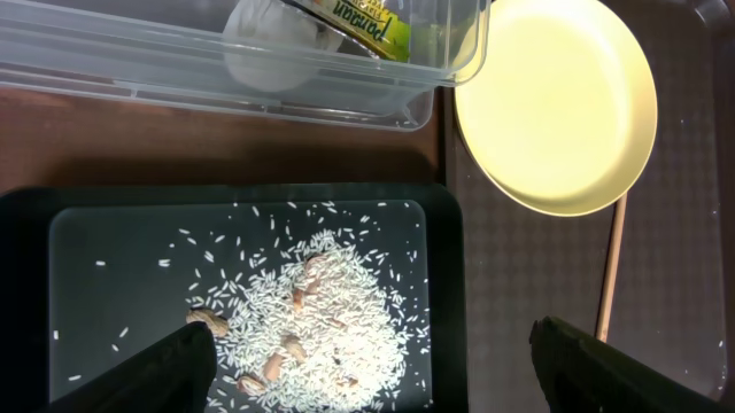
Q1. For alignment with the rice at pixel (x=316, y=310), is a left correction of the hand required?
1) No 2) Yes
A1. 2

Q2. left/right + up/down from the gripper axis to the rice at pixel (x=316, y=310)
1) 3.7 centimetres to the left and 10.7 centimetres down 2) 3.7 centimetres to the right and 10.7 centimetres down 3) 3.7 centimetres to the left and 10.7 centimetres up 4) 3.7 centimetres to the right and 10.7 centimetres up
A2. 1

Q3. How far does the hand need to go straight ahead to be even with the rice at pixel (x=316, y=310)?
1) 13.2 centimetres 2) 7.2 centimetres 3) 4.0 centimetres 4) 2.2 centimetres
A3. 1

